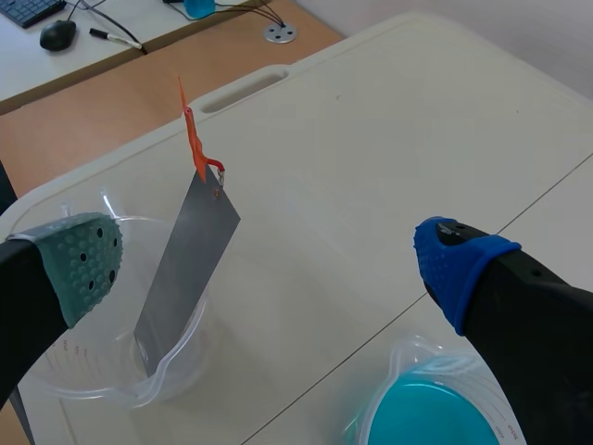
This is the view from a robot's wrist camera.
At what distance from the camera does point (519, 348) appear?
approx. 76 mm
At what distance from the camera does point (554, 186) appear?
approx. 312 mm
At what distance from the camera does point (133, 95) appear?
approx. 692 mm
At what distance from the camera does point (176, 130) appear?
approx. 341 mm
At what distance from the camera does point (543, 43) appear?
approx. 483 mm
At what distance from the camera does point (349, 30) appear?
approx. 765 mm
